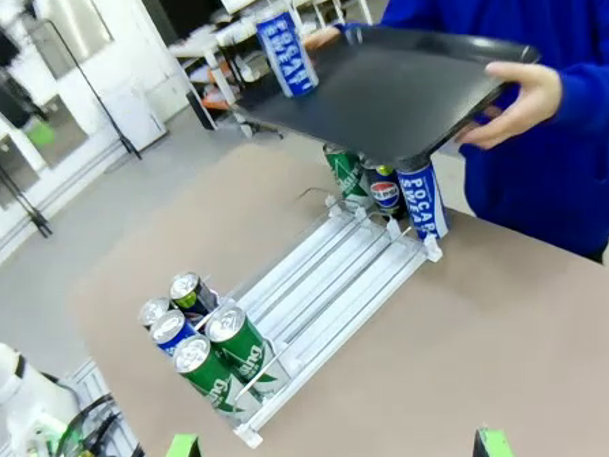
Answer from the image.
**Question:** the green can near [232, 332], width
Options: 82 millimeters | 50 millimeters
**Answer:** 50 millimeters

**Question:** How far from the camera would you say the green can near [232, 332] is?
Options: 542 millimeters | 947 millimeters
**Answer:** 542 millimeters

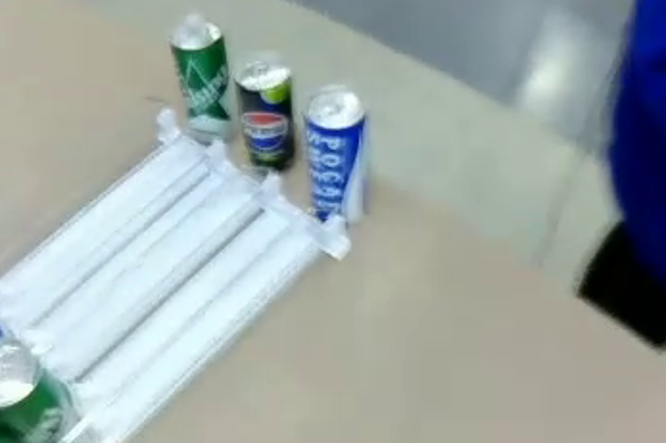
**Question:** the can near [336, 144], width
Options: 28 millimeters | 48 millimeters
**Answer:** 48 millimeters

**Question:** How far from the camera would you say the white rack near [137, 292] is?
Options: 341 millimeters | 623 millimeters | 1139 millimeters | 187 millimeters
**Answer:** 623 millimeters

